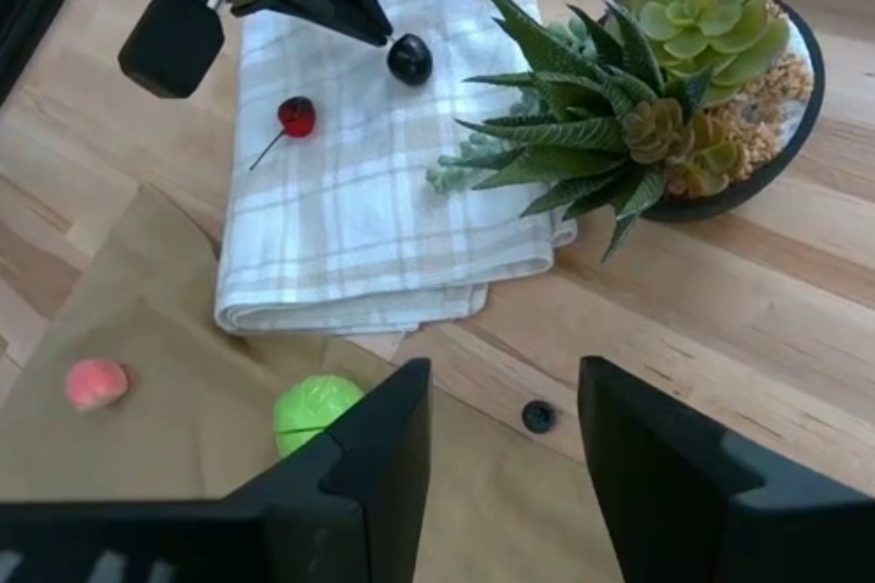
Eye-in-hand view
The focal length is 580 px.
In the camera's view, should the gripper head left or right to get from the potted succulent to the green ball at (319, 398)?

Left.

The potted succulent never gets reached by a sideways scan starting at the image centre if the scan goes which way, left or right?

Left.

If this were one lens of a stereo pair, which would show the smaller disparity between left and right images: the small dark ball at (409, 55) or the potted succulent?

The small dark ball.

